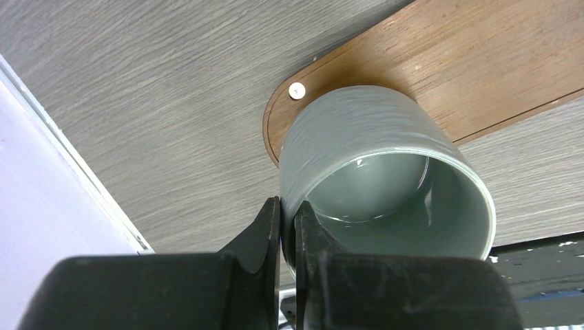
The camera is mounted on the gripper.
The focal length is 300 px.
- Which is farther out, point (x=388, y=104) or point (x=136, y=240)?
= point (x=136, y=240)
- Given 0.1 m, is point (x=89, y=111) nearer the camera than that? Yes or no?
= No
- For this image, is point (x=560, y=312) less than 0.2 m away from the camera? Yes or no?
= No
- Tell me how far into the scene point (x=529, y=119) sits, measured from the camera. Answer in m.
= 0.216
- Point (x=560, y=312) is how far from point (x=529, y=119), in m?
= 0.209
- How far off is point (x=403, y=214) from point (x=391, y=71), in m?
= 0.094
- Depth estimate for point (x=403, y=214), please. Answer in m.
= 0.197
- Tell me the distance between the camera and point (x=391, y=71). Answer in m.
= 0.193
